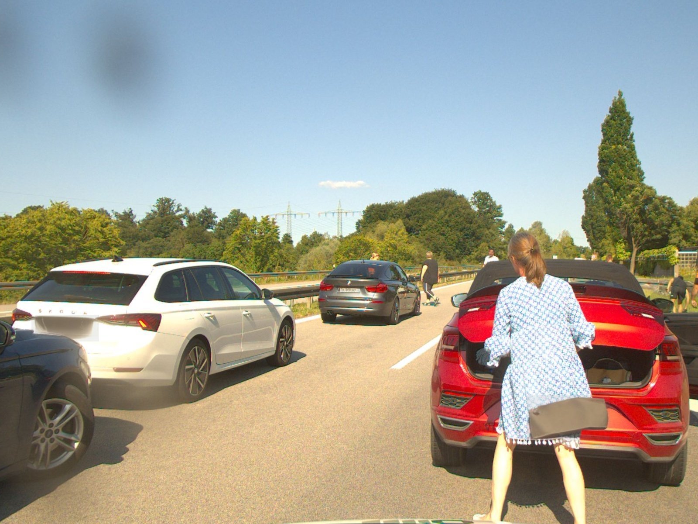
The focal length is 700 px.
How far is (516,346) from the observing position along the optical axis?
3964 millimetres

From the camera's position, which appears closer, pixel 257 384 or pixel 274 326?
pixel 257 384

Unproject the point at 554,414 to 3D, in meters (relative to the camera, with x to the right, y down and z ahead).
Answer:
(1.11, 0.79, 3.78)

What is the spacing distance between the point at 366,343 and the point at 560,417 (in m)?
9.15

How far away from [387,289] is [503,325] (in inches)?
485

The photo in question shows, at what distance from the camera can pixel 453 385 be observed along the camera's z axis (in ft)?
15.4

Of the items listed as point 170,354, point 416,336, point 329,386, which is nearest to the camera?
point 170,354

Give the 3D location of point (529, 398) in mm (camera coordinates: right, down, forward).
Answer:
(1089, 785, 4207)

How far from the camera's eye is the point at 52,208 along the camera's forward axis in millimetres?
44422

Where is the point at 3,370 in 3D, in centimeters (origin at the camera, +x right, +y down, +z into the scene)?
(-203, 61, 423)

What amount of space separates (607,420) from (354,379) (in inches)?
214

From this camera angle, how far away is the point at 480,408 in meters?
4.54

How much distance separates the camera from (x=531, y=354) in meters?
3.86

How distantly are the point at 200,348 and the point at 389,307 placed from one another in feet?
29.0

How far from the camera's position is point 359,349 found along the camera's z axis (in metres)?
11.9

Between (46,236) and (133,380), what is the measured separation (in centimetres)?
4306

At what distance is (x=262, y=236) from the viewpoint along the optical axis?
74.2 m

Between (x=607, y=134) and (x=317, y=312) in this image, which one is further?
(x=607, y=134)

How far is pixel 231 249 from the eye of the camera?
74.4 metres

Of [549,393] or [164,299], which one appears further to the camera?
[164,299]

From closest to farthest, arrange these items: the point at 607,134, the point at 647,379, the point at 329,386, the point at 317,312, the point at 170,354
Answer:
1. the point at 647,379
2. the point at 170,354
3. the point at 329,386
4. the point at 317,312
5. the point at 607,134

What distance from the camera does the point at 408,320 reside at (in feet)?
58.4

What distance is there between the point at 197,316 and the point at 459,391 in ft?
12.1
